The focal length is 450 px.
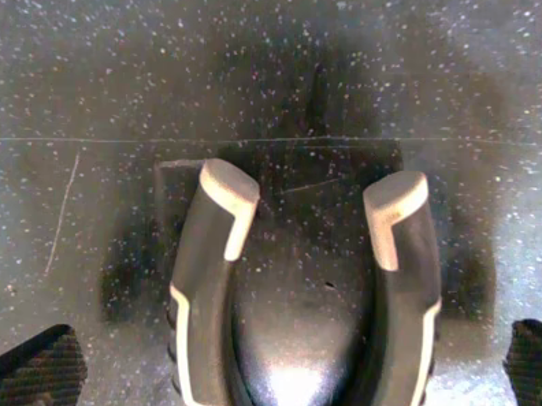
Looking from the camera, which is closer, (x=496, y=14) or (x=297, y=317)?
(x=496, y=14)

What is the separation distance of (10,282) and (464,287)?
105 mm

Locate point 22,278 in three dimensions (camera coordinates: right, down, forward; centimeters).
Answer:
(-5.7, 1.7, 10.4)

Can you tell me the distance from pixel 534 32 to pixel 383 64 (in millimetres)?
31

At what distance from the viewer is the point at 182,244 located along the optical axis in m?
0.089

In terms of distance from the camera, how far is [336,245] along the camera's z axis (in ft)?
0.328

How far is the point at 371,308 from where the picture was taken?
104 millimetres

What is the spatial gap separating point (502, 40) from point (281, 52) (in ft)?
0.147

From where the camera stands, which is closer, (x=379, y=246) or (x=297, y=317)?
(x=379, y=246)

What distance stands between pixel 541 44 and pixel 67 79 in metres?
0.097

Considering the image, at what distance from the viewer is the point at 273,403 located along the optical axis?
0.113m

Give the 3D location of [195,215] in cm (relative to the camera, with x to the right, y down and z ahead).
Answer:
(-1.5, 0.2, 8.7)

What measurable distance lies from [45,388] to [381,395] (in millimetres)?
69

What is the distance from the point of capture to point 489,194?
96 millimetres

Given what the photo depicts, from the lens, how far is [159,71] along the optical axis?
0.295 feet

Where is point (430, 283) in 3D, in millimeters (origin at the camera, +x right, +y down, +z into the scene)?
(32, 16, 87)

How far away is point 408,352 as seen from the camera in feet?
0.298

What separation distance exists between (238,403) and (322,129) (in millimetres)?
64

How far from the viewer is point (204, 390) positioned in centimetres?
9.4

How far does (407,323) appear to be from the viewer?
89mm
